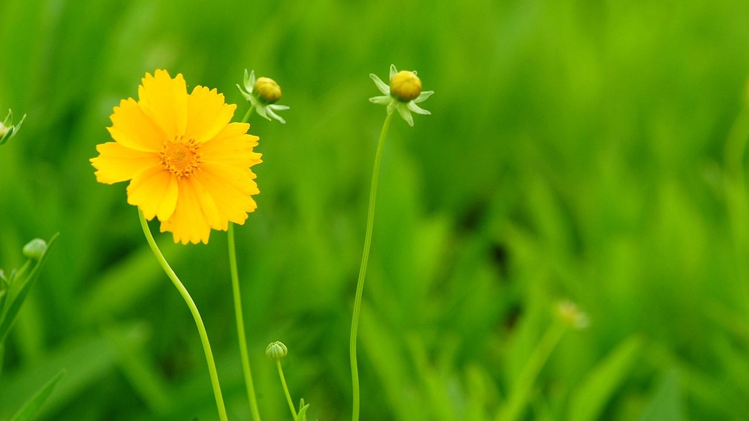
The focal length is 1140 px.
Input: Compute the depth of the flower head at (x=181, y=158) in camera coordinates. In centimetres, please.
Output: 35.8 centimetres
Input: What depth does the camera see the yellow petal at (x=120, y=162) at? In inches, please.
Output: 13.7 inches
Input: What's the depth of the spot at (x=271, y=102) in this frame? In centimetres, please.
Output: 37.6 centimetres
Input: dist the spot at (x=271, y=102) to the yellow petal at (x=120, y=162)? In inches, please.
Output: 2.2 inches
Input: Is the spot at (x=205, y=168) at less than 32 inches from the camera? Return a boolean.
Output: true
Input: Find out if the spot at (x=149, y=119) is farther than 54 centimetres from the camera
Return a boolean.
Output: false
